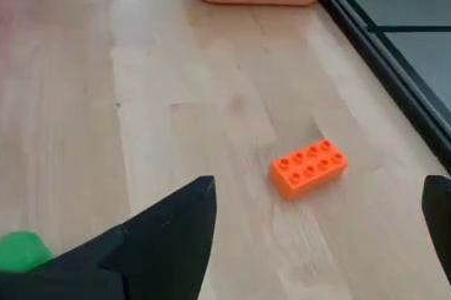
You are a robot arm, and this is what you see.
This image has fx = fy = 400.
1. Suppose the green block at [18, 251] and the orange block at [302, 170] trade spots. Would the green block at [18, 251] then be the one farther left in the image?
No.
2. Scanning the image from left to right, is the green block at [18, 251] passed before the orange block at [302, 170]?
Yes.
